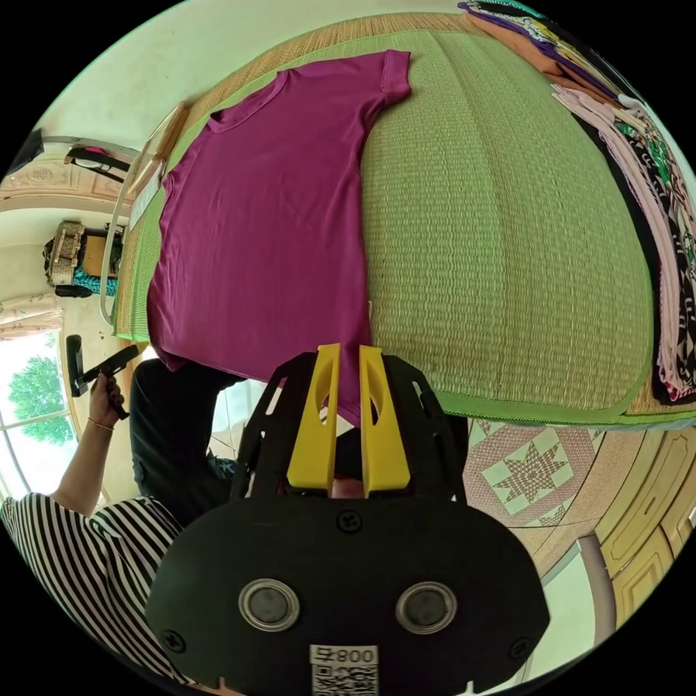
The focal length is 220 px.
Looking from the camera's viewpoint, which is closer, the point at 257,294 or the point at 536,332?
the point at 536,332

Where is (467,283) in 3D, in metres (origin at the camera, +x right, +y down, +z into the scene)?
(0.115, -0.063, 0.186)

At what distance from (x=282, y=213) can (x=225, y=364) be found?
0.239 meters

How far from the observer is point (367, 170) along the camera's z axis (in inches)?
8.62

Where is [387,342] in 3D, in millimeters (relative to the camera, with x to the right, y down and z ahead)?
(40, -5, 220)

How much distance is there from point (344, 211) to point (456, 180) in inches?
5.25

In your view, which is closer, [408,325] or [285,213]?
[408,325]

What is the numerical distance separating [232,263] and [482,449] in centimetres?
99.4

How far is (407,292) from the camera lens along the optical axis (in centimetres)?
21.1

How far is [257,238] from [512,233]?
0.319 meters

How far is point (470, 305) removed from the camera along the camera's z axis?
0.185 m

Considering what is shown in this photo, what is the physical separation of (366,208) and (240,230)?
205 mm

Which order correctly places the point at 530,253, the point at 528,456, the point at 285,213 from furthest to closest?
the point at 528,456
the point at 285,213
the point at 530,253

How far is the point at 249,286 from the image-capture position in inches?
11.21

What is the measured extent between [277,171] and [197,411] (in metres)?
0.547

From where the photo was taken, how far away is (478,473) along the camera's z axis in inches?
28.72

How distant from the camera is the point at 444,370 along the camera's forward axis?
196mm

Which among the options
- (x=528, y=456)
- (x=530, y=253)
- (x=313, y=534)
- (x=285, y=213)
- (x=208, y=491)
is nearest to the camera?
(x=313, y=534)

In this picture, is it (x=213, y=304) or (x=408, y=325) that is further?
(x=213, y=304)

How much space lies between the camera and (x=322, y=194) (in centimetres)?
23.9

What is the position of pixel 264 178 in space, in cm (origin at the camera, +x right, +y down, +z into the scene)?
(-13.3, -27.0, 27.2)

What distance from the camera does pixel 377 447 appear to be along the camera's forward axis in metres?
0.069

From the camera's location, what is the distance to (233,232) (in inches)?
11.78
